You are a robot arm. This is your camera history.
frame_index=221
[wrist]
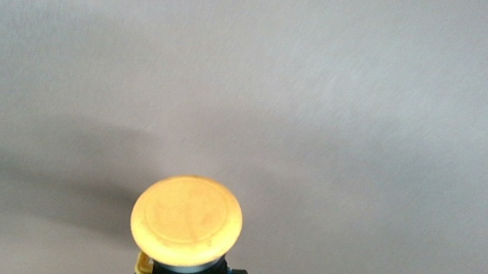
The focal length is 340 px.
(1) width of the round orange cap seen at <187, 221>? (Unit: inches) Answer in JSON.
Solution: {"estimate_in": 1.5}
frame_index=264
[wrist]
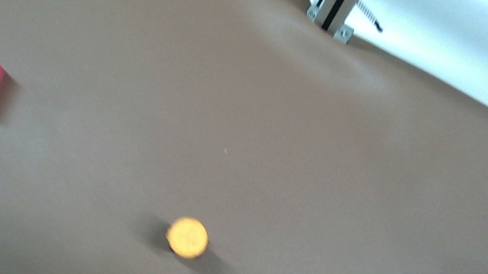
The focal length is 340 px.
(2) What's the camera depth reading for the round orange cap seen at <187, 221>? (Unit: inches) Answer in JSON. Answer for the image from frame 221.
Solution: {"estimate_in": 4.3}
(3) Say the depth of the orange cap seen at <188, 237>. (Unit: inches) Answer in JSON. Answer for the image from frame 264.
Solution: {"estimate_in": 13.0}
